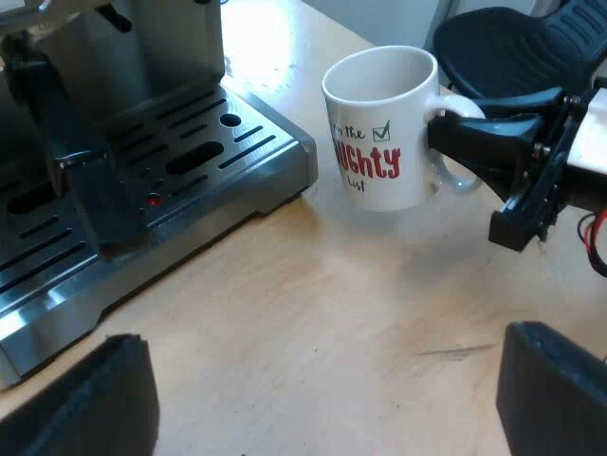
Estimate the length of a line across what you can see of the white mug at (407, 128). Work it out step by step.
Actual size ~ 11.4 cm
Edge pixels: (387, 46), (425, 199)
Size in the image = sqrt((425 - 387)**2 + (199 - 46)**2) = 158 px
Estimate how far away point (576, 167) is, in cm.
31.7
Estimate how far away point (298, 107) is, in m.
0.628
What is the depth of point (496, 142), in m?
0.344
